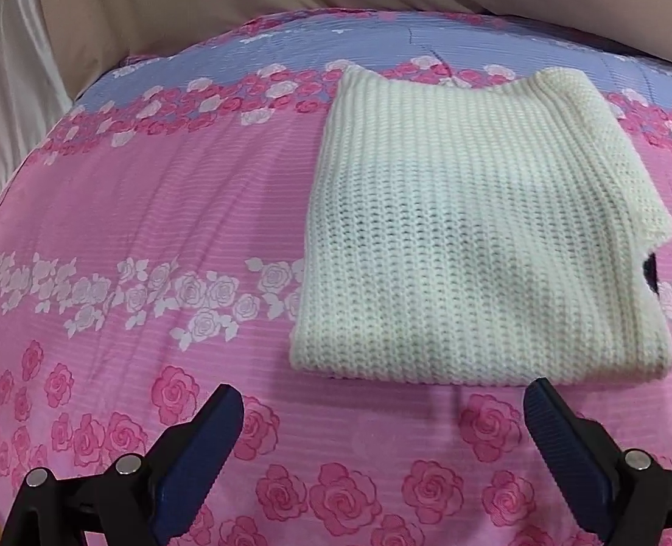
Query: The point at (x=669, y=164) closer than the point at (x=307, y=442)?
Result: No.
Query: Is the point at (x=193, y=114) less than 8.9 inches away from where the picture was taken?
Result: No.
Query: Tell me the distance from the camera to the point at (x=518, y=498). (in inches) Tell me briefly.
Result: Close to 6.3 inches.
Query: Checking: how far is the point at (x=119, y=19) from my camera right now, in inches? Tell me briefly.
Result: Depth: 20.1 inches.
